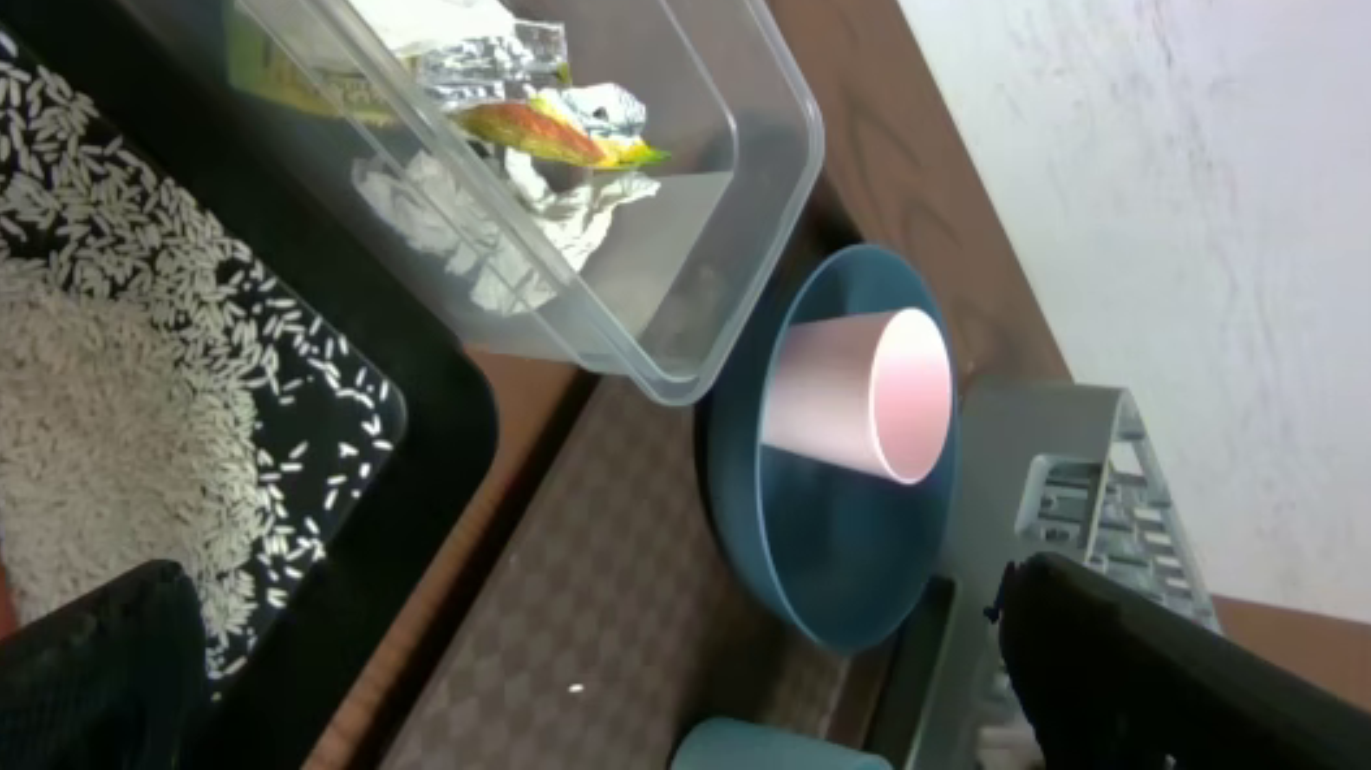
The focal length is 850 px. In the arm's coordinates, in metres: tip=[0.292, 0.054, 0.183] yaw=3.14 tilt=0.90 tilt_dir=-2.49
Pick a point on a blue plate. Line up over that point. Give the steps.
Blue plate: at (828, 531)
Spot straight below the gripper: (102, 442)
Gap right in the image ≈ 0.358 m
Gap up in the image ≈ -0.075 m
Image right, in the arm's axes = (cos(yaw), sin(yaw)) = (cos(3.14), sin(3.14)) = (-1.000, 0.002)
Image up, in the arm's axes = (-sin(yaw), cos(yaw)) = (-0.002, -1.000)
Move = gap right * image right + gap up * image up = 0.358 * (-1.000, 0.002) + (-0.075) * (-0.002, -1.000) = (-0.358, 0.076) m
Goal = tip + move = (0.292, 0.054) + (-0.358, 0.076) = (-0.066, 0.130) m
Length of the move = sqrt((-0.358)^2 + 0.076^2) = 0.366 m
Lined up to begin with (within 0.02 m)? 0.366 >= 0.02, so no
